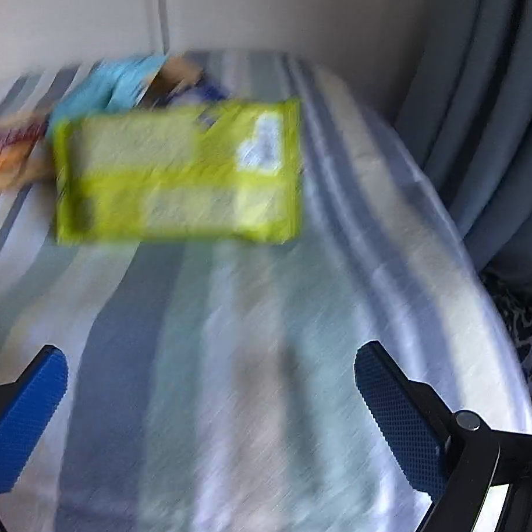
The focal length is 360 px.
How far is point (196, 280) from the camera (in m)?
0.161
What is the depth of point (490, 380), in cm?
11.4
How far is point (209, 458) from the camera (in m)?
0.105
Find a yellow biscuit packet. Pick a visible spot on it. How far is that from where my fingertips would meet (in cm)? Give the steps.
Where the fingertips would meet: pixel (215, 345), depth ≈ 12.9 cm
Yellow biscuit packet: pixel (207, 171), depth ≈ 16.9 cm
Forward = object depth - fingertip depth = 16.9 - 12.9 = 4.0 cm
Right of the fingertips ≈ -0.4 cm
Down from the fingertips ≈ -7.2 cm
Straight-line distance = √(forward² + right² + down²) = √(4.0² + (-0.4)² + (-7.2)²) = 8.2 cm
